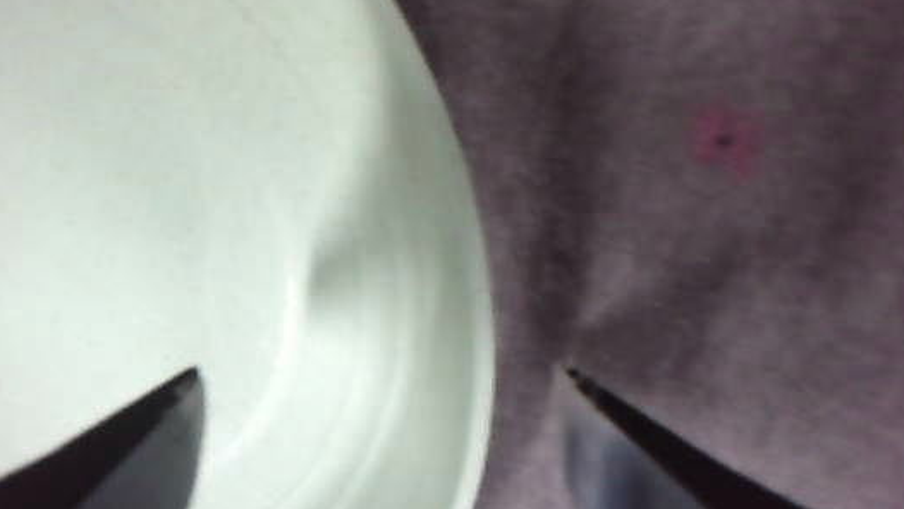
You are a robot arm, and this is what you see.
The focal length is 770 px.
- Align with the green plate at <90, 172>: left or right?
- Left.
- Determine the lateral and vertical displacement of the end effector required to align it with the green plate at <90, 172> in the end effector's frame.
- 0.066 metres to the left, 0.024 metres up.
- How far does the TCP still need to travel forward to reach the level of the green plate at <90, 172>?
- 0.048 metres.
